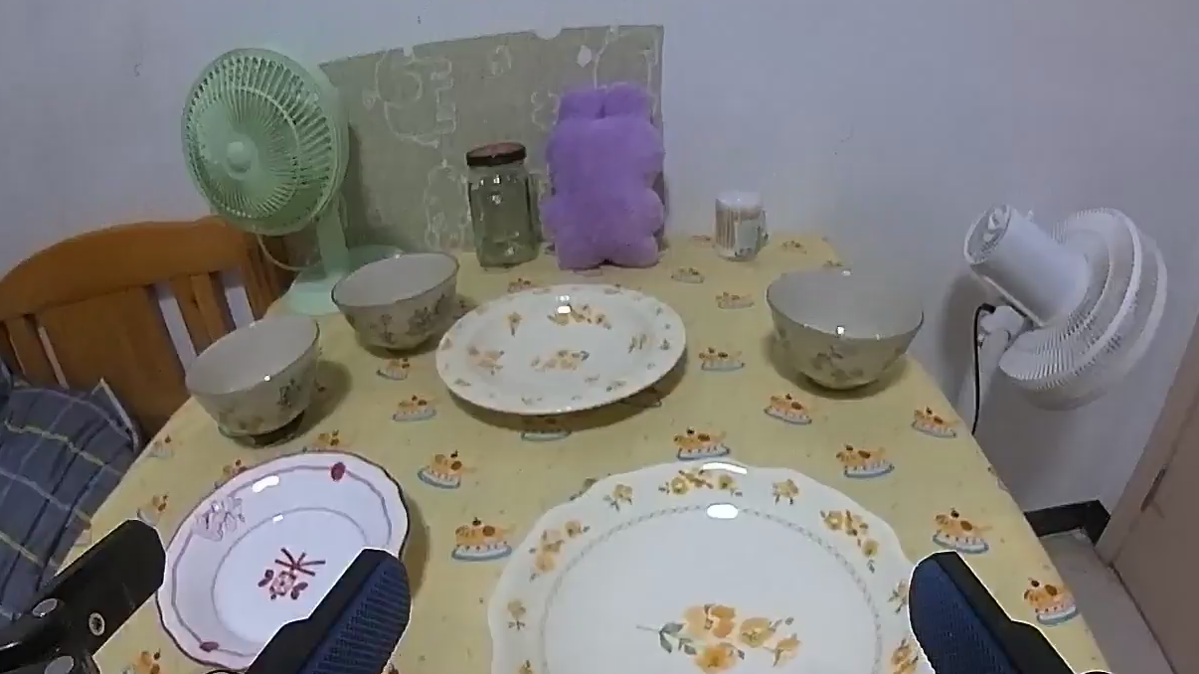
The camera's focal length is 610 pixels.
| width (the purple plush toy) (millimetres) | 125 |
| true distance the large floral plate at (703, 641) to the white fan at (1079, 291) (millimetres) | 655 |
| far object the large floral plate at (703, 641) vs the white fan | white fan |
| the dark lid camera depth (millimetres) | 654 |
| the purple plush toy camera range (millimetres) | 648 |
